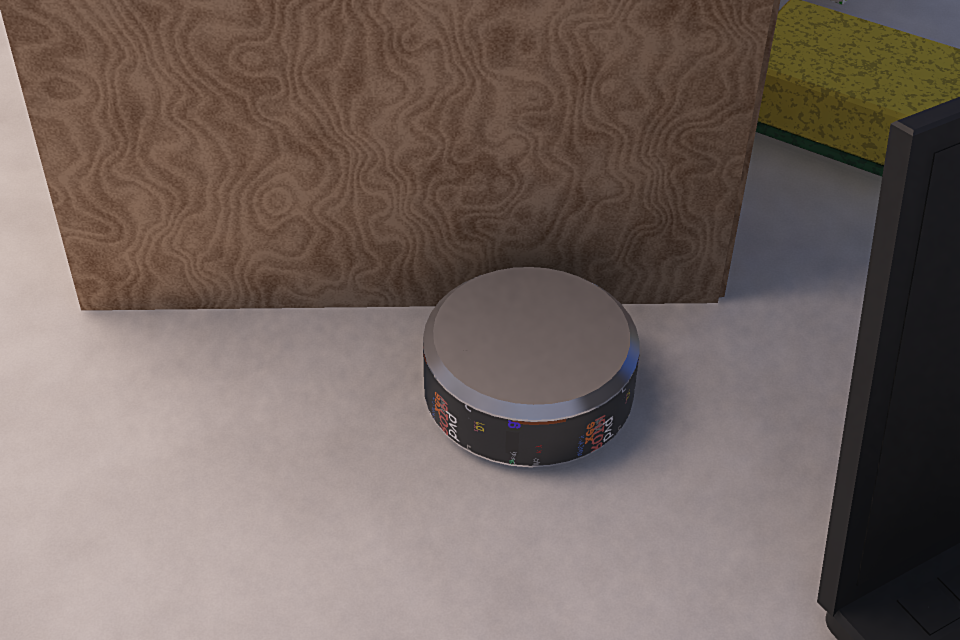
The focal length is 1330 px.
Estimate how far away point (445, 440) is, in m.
0.524
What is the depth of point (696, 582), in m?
0.477
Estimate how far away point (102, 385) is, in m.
0.544
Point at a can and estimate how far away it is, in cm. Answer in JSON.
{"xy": [530, 366], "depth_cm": 50.5}
